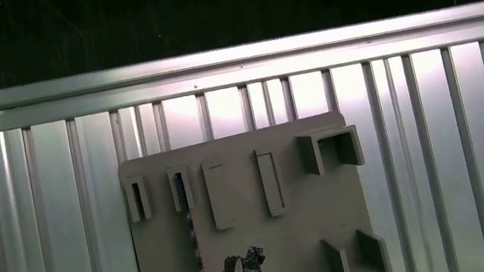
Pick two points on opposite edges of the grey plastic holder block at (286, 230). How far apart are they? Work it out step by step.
True size ≈ 20.6 cm
Edges: (139, 266), (367, 211)
Size in pixels = √((367 - 139)² + (266 - 211)²) = 235 px
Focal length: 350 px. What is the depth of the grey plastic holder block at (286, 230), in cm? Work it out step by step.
Distance = focal length × true size / size in pixels = 350 × 20.6 / 235 = 30.7 cm
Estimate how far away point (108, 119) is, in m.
0.308
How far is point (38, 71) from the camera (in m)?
1.075
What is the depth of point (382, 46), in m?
0.322
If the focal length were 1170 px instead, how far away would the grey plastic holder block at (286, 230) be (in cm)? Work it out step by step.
Distance = focal length × true size / size in pixels = 1170 × 20.6 / 235 = 102.6 cm
